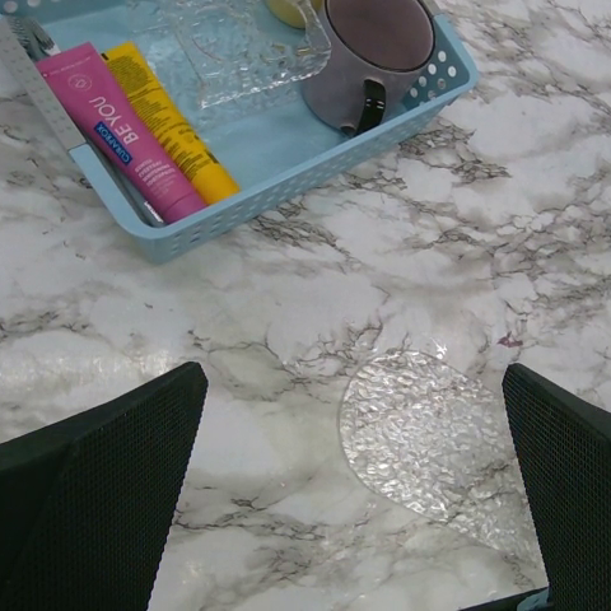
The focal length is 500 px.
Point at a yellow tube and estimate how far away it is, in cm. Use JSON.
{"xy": [152, 105], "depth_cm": 35.1}
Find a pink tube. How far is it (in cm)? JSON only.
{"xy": [75, 73], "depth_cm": 32.9}
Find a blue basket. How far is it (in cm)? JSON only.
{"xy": [279, 152], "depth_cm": 40.4}
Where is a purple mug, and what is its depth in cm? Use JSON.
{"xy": [381, 38], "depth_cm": 35.9}
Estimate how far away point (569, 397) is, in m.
0.113
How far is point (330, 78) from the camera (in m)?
0.375
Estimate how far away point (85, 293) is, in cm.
32.9
